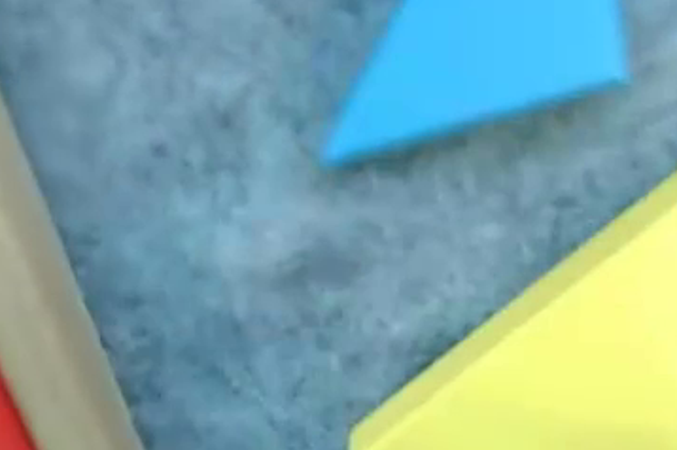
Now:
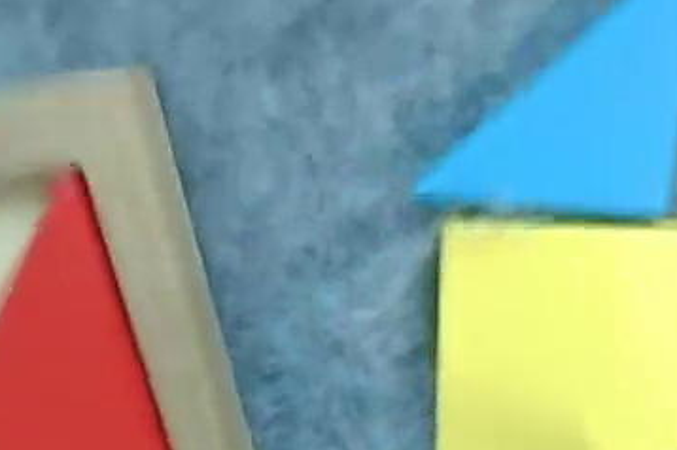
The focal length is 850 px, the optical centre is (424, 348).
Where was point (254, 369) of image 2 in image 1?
[111, 301]
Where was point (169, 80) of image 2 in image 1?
out of view
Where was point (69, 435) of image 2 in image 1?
out of view
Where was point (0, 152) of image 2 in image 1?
out of view
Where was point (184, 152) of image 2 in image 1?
out of view
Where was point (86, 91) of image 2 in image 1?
out of view
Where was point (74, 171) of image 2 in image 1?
out of view
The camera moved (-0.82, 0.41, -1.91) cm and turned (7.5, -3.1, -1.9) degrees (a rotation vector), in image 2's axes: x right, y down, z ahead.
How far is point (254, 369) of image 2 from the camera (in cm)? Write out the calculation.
Match in image 1: (111, 301)
Lens distortion: small
Corrected for the turn = (111, 301) rotated by (-7.5, 3.1, 1.9) degrees = (162, 403)
Parallax in x = 162 − 254 = -92 px
Pixels from centre = 162 − 424 = -262 px
Depth = (focal length × move right − pixels from centre × move ahead) ÷ parallax = (850 × (-0.82) − (-262) × (-1.91)) ÷ (-92) = (-697 − 500.42) ÷ (-92) = -1197.42 ÷ (-92) = 13.0 cm
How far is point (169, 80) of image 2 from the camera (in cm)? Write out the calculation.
Match in image 1: out of view, so can't triangulate
Depth ≈ 11.7 cm
